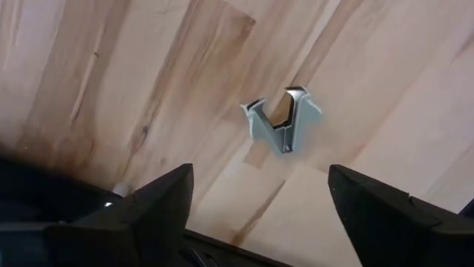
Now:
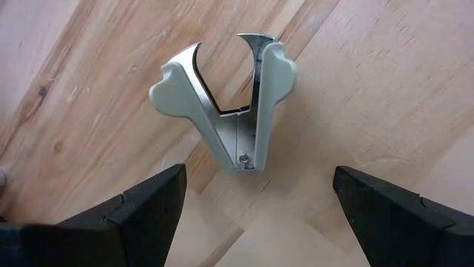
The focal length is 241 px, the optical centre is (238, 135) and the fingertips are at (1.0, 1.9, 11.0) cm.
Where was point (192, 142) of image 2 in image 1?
[251, 142]
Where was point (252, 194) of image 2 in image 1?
[288, 162]
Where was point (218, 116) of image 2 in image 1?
[274, 131]
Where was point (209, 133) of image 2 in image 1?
[270, 141]
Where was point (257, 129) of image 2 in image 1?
[295, 134]
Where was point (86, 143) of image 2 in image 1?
[182, 155]
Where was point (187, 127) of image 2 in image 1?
[246, 134]
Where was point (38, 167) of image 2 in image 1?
[151, 176]
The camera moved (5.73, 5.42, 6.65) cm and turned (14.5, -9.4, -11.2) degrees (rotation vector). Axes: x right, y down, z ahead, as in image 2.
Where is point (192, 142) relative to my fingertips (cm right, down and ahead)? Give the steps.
Same point in image 1: (251, 142)
Lens distortion: small
With the camera's turn undone = (251, 142) rotated by (-14.5, 9.4, 11.2) degrees = (285, 212)
Shift in x = 285 - 192 = 93 px
Pixels from centre = 285 - 238 = 47 px
Depth = (focal length × move right - pixels from centre × move ahead) / shift = (241 × 5.73 - 47 × 6.65) / 93 = (1380.93 - 312.55) / 93 = 1068.38 / 93 = 11.5 cm
Right of the camera = (x - centre x) × depth / focal length = (192 - 238) × 11.5 / 241 = -2.2 cm
Down from the camera = (y - centre y) × depth / focal length = (142 - 135) × 11.5 / 241 = 0.3 cm
From the fingertips = (right, down, depth) - fingertips = (-2.2, 0.3, 11.5) - (1.0, 1.9, 11.0) = (-3.2, -1.6, 0.5) cm
Between the fingers? maybe
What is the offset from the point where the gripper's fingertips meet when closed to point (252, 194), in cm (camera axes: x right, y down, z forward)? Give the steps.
Same point in image 1: (288, 162)
Lens distortion: small
With the camera's turn undone = (288, 162) rotated by (-14.5, 9.4, 11.2) degrees = (323, 245)
Shift in x = 323 - 252 = 71 px
Pixels from centre = 323 - 238 = 85 px
Depth = (focal length × move right - pixels from centre × move ahead) / shift = (241 × 5.73 - 85 × 6.65) / 71 = (1380.93 - 565.25) / 71 = 815.68 / 71 = 11.5 cm
Right of the camera = (x - centre x) × depth / focal length = (252 - 238) × 11.5 / 241 = 0.7 cm
Down from the camera = (y - centre y) × depth / focal length = (194 - 135) × 11.5 / 241 = 2.8 cm
From the fingertips = (right, down, depth) - fingertips = (0.7, 2.8, 11.5) - (1.0, 1.9, 11.0) = (-0.3, 0.9, 0.5) cm
Between the fingers? maybe
